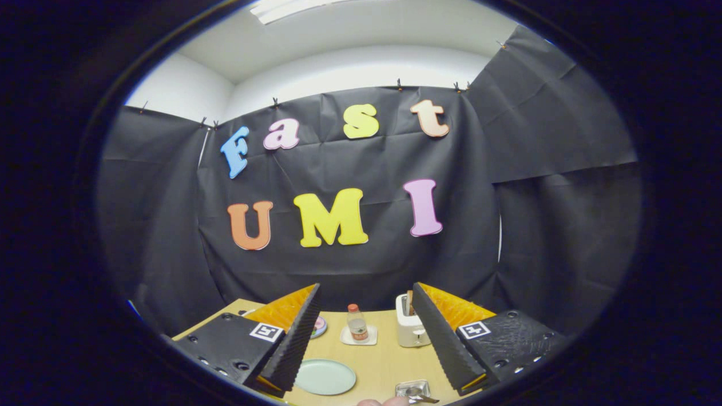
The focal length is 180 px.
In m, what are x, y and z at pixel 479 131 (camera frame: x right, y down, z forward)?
(0.640, -0.457, 0.779)

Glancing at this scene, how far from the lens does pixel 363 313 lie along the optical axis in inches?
27.70

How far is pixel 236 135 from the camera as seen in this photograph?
0.951m

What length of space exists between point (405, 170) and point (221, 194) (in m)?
1.115

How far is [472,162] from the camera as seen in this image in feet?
2.637

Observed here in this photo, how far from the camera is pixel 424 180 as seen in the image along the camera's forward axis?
85.9 centimetres

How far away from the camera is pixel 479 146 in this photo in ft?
2.572

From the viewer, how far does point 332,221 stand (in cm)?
88.1

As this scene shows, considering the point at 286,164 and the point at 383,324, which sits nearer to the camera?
the point at 383,324

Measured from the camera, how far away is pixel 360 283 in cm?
83.6

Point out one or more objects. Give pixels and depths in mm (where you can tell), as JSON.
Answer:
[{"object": "white toaster", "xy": [411, 331], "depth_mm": 389}, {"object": "pale green plate", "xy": [325, 376]}, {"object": "wooden table", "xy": [386, 363]}, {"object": "small shiny wire cutlery holder", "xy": [413, 389]}, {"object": "white square coaster", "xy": [371, 335], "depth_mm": 516}, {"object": "small colourful dish", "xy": [320, 326], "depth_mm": 582}]

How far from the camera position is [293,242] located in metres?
0.876

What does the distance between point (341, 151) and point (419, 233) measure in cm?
60.9

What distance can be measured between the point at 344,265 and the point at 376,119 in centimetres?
90.1

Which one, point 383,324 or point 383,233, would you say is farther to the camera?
point 383,233

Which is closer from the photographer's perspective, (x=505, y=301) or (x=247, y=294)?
(x=505, y=301)

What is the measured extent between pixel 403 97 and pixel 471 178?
0.681m

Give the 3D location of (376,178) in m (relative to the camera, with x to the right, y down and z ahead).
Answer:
(0.076, -0.139, 0.890)
